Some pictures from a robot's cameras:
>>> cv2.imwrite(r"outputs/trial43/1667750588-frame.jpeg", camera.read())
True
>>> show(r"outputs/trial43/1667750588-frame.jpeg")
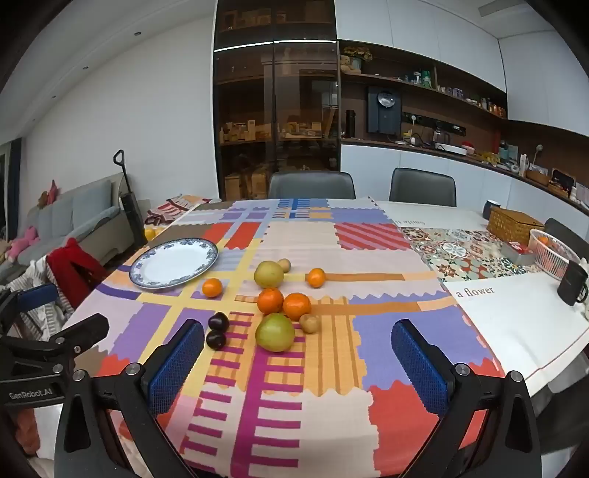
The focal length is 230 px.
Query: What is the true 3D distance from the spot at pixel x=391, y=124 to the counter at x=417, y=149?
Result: They're about 39.3 centimetres apart.
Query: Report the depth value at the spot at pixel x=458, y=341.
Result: Roughly 25.2 centimetres.
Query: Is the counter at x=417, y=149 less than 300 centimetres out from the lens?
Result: Yep.
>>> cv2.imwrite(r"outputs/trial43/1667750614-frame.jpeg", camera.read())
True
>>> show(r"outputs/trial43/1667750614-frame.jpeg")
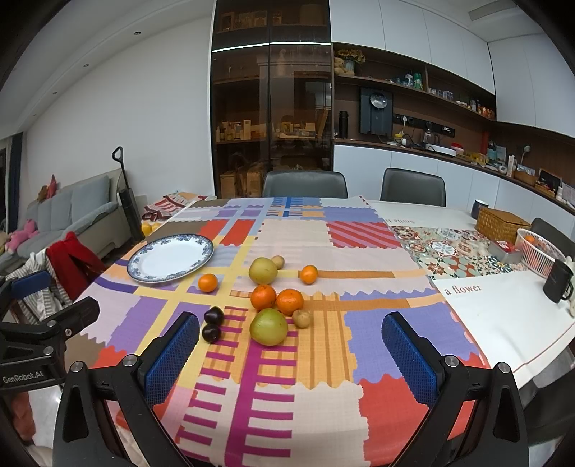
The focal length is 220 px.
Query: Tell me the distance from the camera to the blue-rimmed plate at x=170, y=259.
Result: Close to 46.2 centimetres.
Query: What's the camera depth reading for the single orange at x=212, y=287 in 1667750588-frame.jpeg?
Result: Roughly 35.8 centimetres.
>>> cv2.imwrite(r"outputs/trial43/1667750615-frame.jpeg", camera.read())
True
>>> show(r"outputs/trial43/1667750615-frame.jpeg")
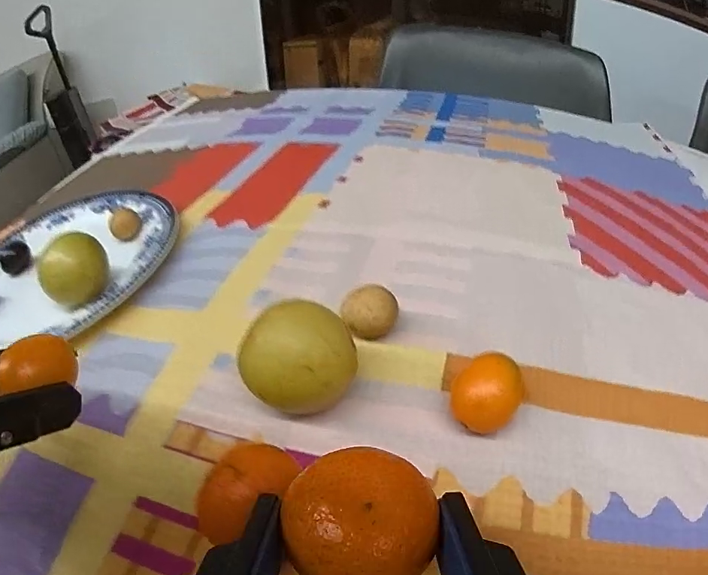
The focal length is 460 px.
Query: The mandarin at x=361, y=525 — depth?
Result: Roughly 8.9 centimetres.
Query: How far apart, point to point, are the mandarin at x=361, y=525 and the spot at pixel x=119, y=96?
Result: It's about 216.9 centimetres.
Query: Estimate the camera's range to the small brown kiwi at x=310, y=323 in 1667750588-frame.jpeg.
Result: It's 29.2 centimetres away.
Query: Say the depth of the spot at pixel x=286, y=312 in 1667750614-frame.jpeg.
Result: The spot at pixel x=286, y=312 in 1667750614-frame.jpeg sits about 31.6 centimetres away.
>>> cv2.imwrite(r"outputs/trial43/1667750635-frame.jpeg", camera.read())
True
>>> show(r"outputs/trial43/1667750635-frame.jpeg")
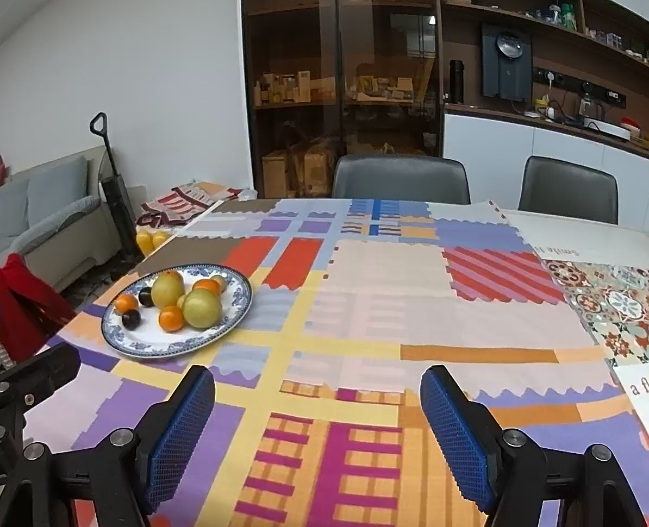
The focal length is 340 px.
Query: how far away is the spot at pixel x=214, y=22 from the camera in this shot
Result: Maybe 142.9 centimetres.
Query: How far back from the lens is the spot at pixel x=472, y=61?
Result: Somewhere near 134.6 centimetres.
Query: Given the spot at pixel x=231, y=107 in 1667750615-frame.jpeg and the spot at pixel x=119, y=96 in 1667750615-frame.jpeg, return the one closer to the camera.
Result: The nearer one is the spot at pixel x=231, y=107 in 1667750615-frame.jpeg.
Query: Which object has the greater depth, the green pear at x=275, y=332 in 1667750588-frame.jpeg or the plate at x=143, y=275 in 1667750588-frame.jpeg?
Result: The more distant is the plate.
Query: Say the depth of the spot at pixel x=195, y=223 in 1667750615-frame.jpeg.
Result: It's about 35.0 centimetres away.
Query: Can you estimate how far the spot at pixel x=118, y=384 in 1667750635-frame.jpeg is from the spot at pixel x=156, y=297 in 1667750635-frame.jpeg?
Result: Somewhere around 13.4 centimetres.
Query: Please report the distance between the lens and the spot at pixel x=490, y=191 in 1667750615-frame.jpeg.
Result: 37.5 centimetres.
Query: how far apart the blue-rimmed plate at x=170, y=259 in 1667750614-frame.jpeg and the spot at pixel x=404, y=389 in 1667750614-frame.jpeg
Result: Straight line: 51.2 centimetres.
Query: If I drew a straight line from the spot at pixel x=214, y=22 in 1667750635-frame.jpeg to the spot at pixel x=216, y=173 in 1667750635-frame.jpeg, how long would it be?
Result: Around 91.2 centimetres.
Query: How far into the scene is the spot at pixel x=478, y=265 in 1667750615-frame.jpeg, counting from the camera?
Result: Approximately 28.8 centimetres.
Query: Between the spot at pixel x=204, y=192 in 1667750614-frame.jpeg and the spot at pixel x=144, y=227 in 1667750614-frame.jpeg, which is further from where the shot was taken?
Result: The spot at pixel x=204, y=192 in 1667750614-frame.jpeg, by depth.
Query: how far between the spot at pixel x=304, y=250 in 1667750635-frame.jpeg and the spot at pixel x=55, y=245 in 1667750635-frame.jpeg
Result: Roughly 177.1 centimetres.
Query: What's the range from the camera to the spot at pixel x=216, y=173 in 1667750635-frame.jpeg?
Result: The camera is 184.5 centimetres from the spot at pixel x=216, y=173 in 1667750635-frame.jpeg.
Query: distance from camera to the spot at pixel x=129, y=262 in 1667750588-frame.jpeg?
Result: I'd estimate 46.3 centimetres.
